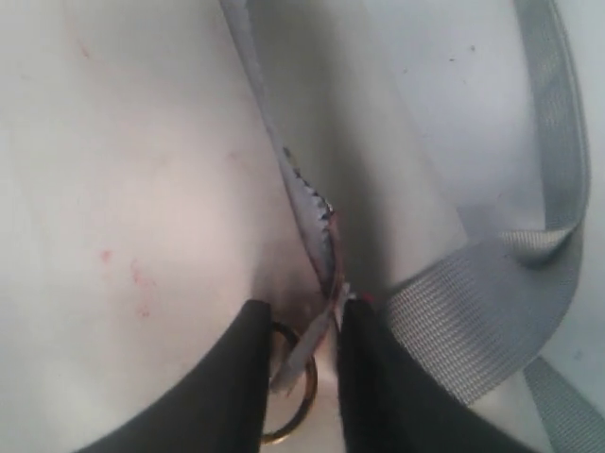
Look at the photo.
Operator: How far is the surface at (585, 140) from where the picture was taken, in metres? Number only.
Robot: 0.171
Operator: How far is the surface at (596, 308) from where the picture was taken, in metres? Number only.
Robot: 0.170
Operator: How far is the surface at (573, 329) from where the picture was taken, in metres? Number only.
Robot: 0.171
Operator: How far is the surface at (555, 83) from where the picture was taken, in metres? Number only.
Robot: 0.179
Operator: How far is the surface at (507, 151) from where the picture was taken, in metres? Number only.
Robot: 0.186
Operator: How far is the surface at (579, 46) from where the picture was taken, in metres? Number only.
Robot: 0.181
Operator: Compute the depth of the surface at (469, 101) in camera coordinates. (in metres) Number only.
Robot: 0.193
Operator: How long would a straight line from the surface at (555, 83) to the surface at (469, 101) be, in metres? Number only.
Robot: 0.031
